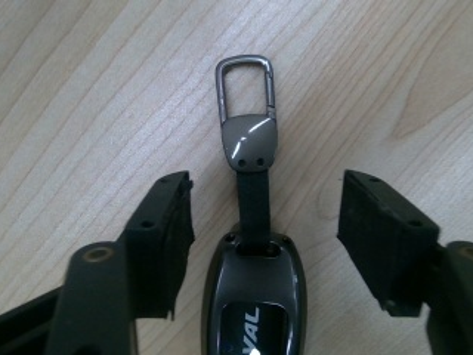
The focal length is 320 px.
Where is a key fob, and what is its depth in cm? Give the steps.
Location: (253, 298)
Endpoints: (206, 293), (305, 293)
Size in pixels = 305 - 206 = 99 px
Real size: about 3.7 cm
Depth = focal length * real size / size in pixels = 320 * 3.7 / 99 = 12.0 cm
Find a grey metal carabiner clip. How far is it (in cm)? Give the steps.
Location: (247, 129)
Endpoints: (242, 55), (251, 171)
Size in pixels = sqrt((251 - 242)^2 + (171 - 55)^2) = 116 px
Real size: about 4.3 cm
Depth = focal length * real size / size in pixels = 320 * 4.3 / 116 = 11.9 cm
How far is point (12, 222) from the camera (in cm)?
13.7
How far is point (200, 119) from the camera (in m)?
0.126
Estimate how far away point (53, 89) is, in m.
0.126
